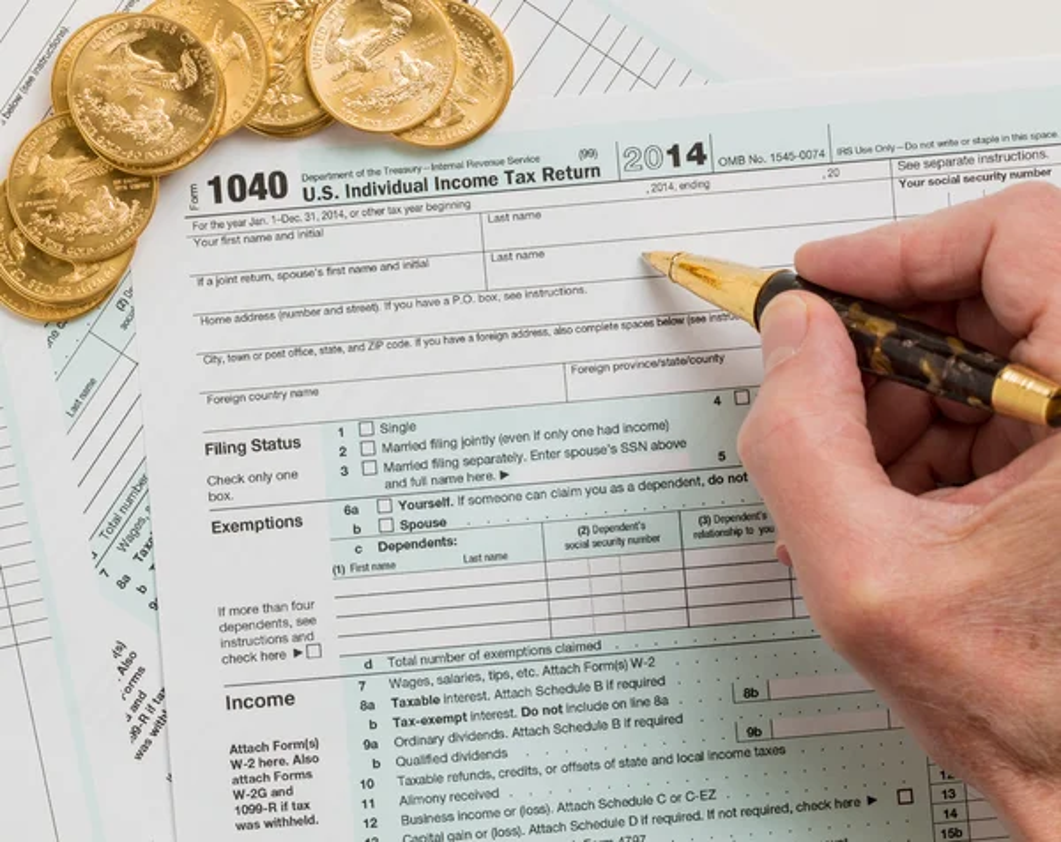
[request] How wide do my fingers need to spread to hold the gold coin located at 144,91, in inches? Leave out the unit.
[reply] 1.3
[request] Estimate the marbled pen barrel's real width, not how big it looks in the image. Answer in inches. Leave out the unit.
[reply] 0.4
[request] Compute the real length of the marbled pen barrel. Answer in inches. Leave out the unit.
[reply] 1.9
